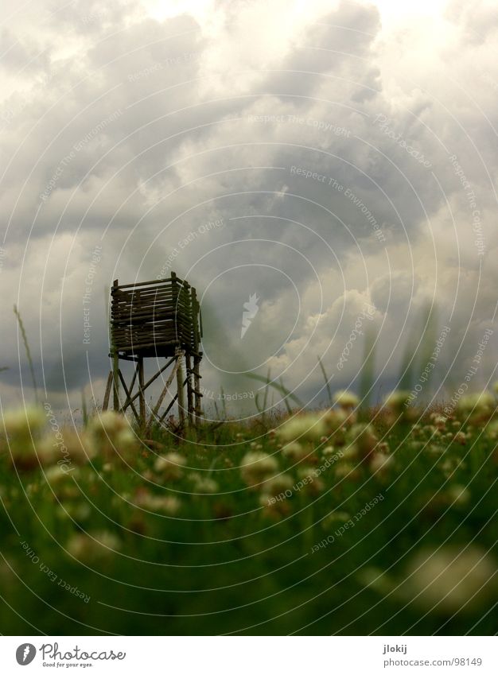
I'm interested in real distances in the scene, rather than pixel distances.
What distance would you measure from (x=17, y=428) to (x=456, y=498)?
1.96 meters

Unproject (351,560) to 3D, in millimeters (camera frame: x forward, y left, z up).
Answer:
(1664, -282, -614)

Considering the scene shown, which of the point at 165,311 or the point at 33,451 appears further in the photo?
the point at 165,311

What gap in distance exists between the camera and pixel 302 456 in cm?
305

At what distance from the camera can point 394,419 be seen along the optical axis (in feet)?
11.2

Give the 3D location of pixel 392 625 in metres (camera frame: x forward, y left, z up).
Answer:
(1.46, -0.35, -0.70)

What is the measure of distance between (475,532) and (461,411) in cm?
243

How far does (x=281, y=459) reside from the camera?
3.16 metres

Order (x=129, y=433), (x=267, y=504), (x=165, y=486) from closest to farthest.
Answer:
(x=267, y=504) < (x=165, y=486) < (x=129, y=433)

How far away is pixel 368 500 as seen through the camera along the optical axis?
7.18 feet

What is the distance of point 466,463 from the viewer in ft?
8.86

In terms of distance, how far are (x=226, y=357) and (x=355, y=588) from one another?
2.46m

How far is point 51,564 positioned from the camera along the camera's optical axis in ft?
5.49

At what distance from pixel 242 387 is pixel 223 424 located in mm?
820

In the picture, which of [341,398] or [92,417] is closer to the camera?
[341,398]

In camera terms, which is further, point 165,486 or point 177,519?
point 165,486

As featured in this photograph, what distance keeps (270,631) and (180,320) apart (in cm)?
1265

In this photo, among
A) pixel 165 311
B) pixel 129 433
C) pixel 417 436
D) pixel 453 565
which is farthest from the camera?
pixel 165 311

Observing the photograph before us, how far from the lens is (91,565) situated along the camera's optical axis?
166 cm

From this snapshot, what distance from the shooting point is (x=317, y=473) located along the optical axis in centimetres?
271

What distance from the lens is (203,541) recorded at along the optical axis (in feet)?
6.13

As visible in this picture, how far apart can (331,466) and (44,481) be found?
128cm

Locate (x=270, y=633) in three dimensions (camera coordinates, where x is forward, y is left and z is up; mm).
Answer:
(1510, -53, -740)
